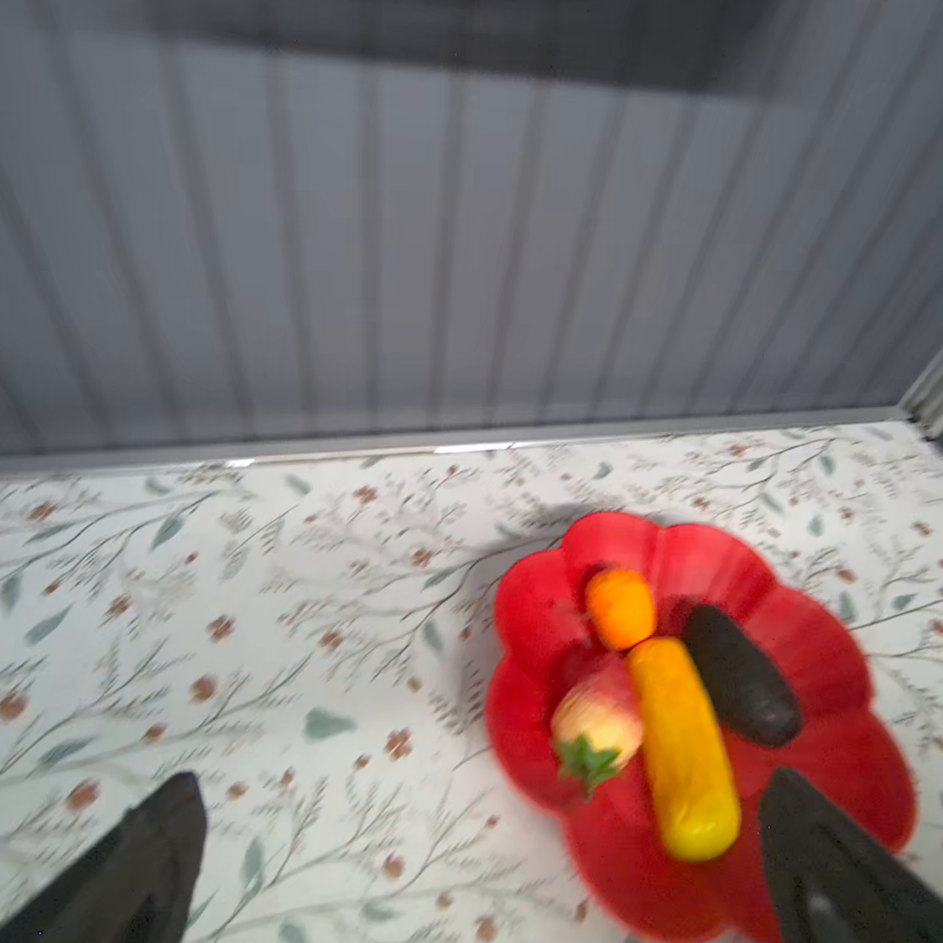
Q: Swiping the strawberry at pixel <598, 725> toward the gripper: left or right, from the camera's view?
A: left
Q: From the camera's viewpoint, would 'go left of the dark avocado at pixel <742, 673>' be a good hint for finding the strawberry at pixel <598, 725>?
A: yes
